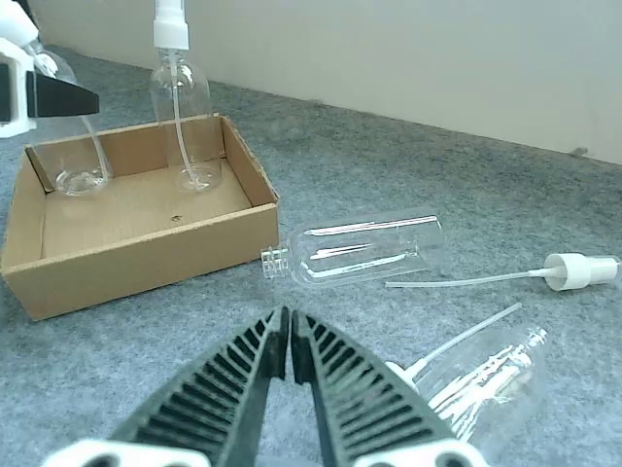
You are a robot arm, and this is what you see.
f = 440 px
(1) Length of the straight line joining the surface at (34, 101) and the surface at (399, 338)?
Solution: about 0.235 meters
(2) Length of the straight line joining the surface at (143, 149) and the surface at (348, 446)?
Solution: about 0.341 meters
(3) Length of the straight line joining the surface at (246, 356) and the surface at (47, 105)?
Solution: about 0.212 meters
